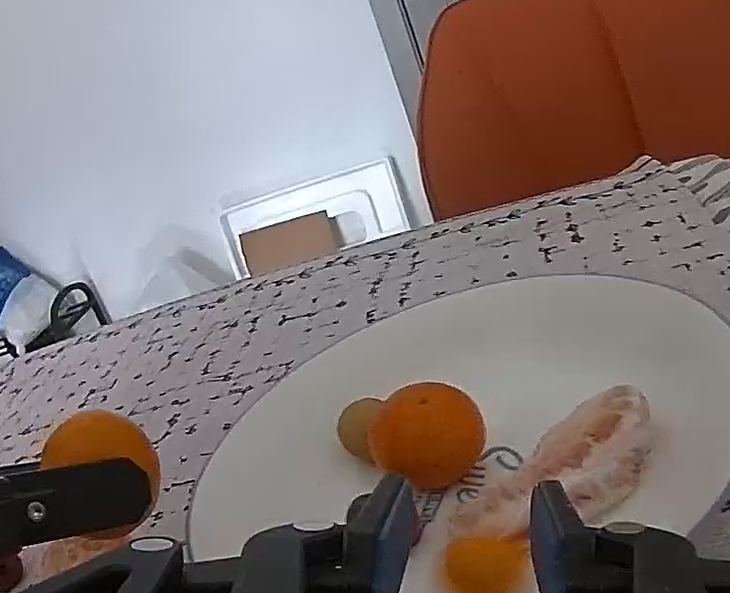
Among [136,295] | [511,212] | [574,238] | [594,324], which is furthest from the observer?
[136,295]

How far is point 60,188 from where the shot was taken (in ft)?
6.520

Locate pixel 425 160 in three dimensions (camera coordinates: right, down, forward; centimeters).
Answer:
(5.9, -13.5, 73.3)

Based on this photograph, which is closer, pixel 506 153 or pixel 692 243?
pixel 692 243

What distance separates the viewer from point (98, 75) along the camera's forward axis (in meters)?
1.836

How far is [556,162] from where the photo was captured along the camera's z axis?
0.755 m

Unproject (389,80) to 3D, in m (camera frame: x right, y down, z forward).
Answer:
(0.050, -0.516, 1.731)

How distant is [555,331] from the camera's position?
12.35 inches

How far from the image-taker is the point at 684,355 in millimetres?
255

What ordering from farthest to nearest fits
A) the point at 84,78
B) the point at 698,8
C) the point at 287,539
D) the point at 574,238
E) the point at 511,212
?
the point at 84,78
the point at 698,8
the point at 511,212
the point at 574,238
the point at 287,539

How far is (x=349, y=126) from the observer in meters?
1.796

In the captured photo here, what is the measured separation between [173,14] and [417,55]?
2.061 feet

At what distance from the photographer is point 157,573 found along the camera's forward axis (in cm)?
8.4

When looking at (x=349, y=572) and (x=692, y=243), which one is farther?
(x=692, y=243)

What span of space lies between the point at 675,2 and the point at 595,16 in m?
0.093

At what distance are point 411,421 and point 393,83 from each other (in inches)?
61.70

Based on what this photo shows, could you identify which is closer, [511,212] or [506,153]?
[511,212]

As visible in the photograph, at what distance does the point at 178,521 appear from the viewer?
1.077 ft

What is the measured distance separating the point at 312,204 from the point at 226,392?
1.466m

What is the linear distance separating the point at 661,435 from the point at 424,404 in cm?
8.6

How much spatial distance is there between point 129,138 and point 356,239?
676mm

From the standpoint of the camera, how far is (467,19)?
0.769 m

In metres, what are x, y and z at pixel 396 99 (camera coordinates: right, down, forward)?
(0.069, -0.474, 1.749)
